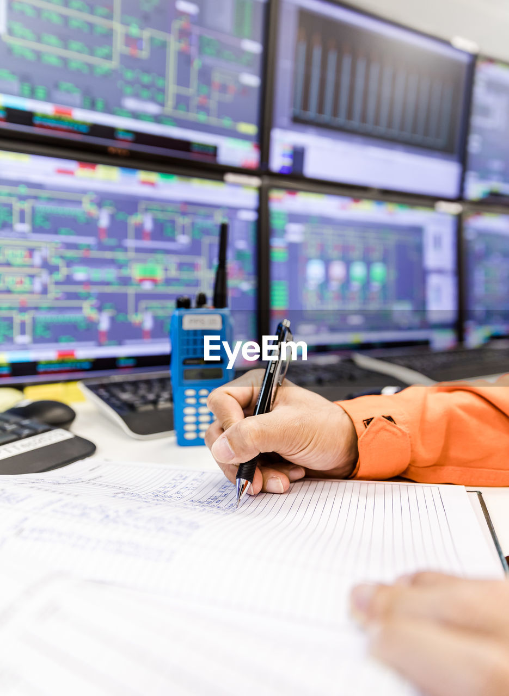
distance from camera to the computer monitor at pixel (362, 271)	121.2 centimeters
lens-to-black computer keyboard at pixel (337, 377) distance	93.5 centimeters
the black computer mouse at pixel (46, 412) depth	75.9 centimeters
sensor-to-surface at (479, 211) distance	140.6 centimeters
the surface at (468, 318) depth (from camera)	139.2 centimeters
